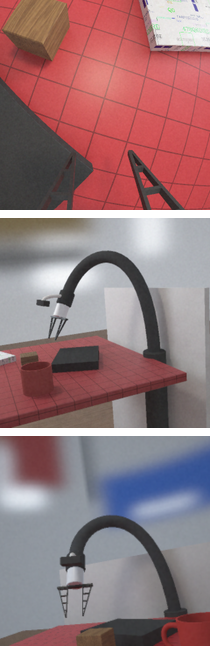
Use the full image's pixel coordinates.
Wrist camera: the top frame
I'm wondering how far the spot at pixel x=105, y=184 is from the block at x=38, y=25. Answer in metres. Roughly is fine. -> 0.22 metres.
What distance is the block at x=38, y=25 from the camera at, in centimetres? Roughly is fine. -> 16 centimetres.
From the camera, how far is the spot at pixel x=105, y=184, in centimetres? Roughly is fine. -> 22 centimetres.
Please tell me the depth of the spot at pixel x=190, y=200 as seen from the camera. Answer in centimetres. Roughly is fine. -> 24 centimetres.
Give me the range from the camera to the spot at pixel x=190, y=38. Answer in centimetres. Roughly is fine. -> 23 centimetres.
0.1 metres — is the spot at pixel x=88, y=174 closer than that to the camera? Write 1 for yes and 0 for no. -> 0
